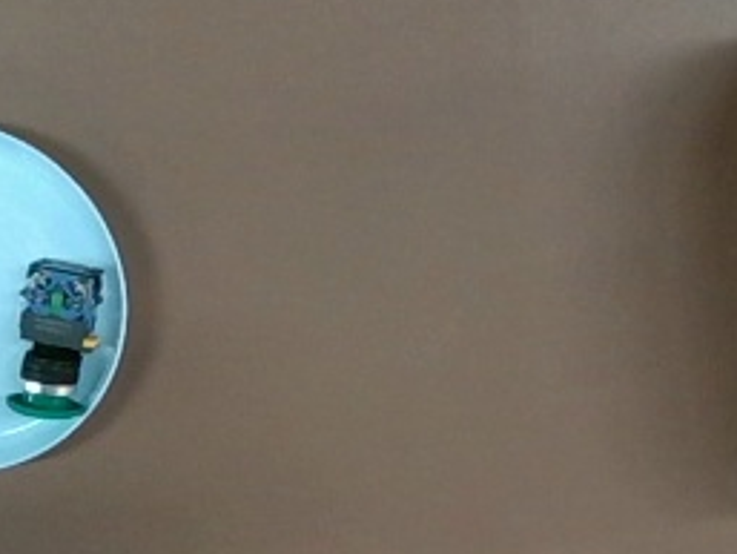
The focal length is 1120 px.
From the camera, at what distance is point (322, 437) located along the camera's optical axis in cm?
60.4

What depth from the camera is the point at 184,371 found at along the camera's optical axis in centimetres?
60.0

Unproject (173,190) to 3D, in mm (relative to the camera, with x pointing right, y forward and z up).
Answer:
(-102, 585, 45)

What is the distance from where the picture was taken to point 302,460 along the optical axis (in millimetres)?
606

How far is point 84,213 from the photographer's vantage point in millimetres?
582

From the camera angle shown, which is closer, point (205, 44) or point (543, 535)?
point (205, 44)

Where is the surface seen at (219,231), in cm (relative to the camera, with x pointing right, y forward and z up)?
(-7.8, 58.8, 2.4)

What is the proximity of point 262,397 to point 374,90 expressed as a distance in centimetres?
17.4

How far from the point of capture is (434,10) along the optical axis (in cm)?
56.8

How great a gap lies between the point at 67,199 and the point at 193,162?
0.068m

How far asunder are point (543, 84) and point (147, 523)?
0.319m

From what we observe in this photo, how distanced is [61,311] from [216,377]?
89 millimetres

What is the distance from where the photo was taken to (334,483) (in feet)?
1.994

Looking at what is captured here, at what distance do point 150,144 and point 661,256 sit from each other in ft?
0.898

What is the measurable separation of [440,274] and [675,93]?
153 mm

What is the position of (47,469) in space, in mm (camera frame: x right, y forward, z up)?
(-176, 609, -106)

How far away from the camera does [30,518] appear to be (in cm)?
61.3

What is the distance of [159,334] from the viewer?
59.7 cm

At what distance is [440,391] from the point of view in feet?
1.966
